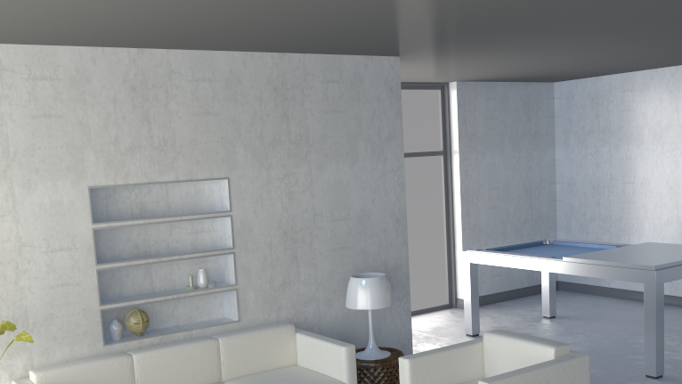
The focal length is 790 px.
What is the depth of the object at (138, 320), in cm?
511.5
